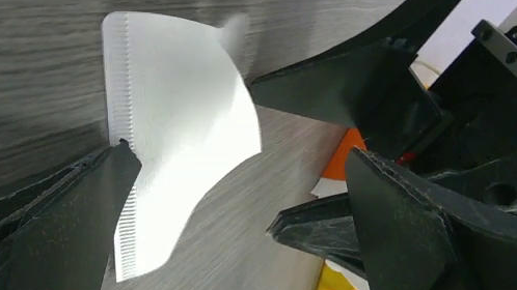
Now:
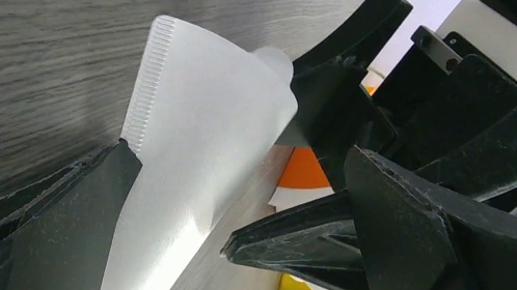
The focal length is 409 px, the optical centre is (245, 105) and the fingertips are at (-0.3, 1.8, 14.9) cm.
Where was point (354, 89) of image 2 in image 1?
[403, 71]
